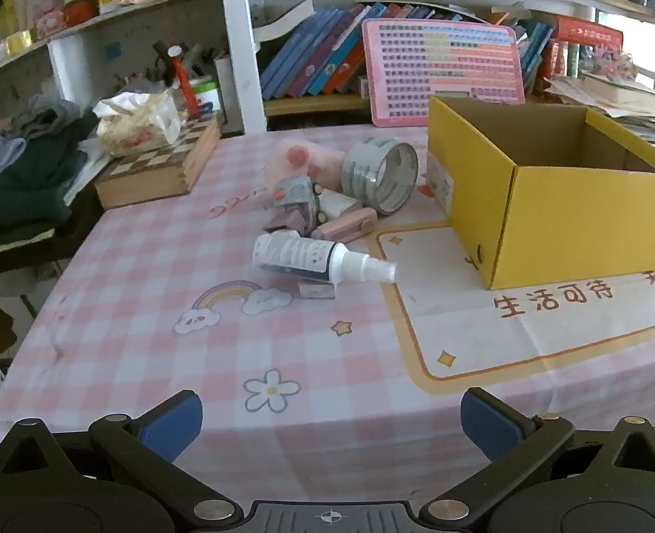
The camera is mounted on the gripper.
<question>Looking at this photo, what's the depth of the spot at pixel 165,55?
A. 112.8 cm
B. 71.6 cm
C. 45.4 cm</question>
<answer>B. 71.6 cm</answer>
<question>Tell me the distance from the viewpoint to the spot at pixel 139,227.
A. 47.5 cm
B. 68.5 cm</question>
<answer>A. 47.5 cm</answer>
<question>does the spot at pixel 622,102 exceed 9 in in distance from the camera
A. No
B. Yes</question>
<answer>B. Yes</answer>
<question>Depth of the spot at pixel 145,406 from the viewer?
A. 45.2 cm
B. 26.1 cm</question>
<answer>B. 26.1 cm</answer>
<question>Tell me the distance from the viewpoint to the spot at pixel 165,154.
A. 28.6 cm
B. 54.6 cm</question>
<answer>B. 54.6 cm</answer>
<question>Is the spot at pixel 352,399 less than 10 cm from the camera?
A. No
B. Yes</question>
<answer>A. No</answer>
